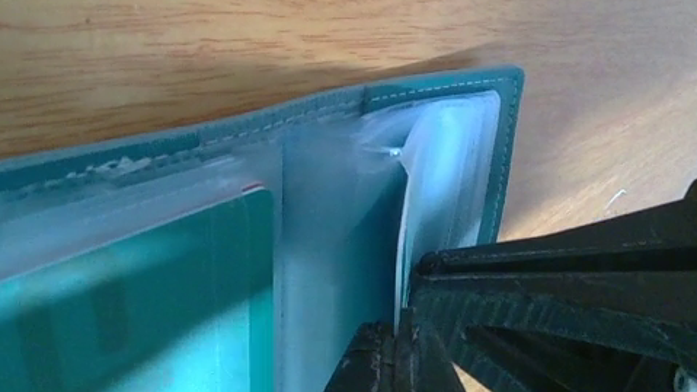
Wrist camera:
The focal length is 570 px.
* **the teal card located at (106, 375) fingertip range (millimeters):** 44
